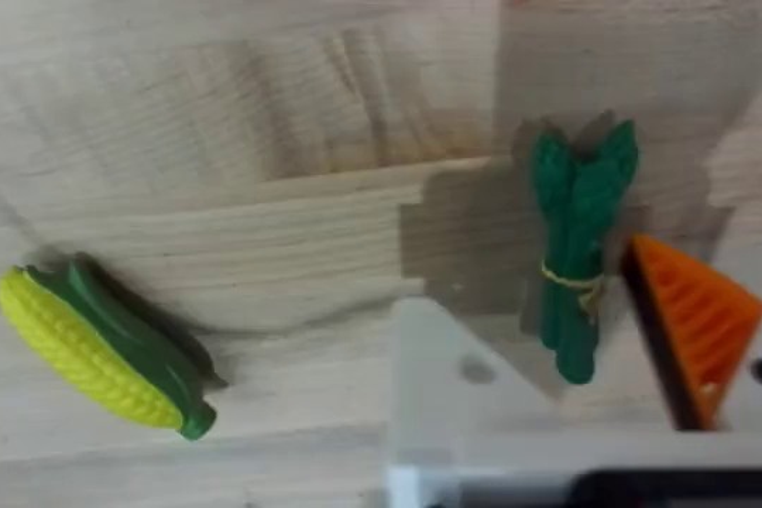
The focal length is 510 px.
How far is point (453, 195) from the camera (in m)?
0.194
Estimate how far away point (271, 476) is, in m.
0.260
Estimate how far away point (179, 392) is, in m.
0.200
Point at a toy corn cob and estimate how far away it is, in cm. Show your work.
Pixel: (93, 332)
Edge pixels: (78, 388), (142, 305)
Size in pixels = sqrt((142 - 78)^2 + (388 - 305)^2) = 105 px
True size: about 3.9 cm
Depth = focal length * true size / size in pixels = 510 * 3.9 / 105 = 18.9 cm
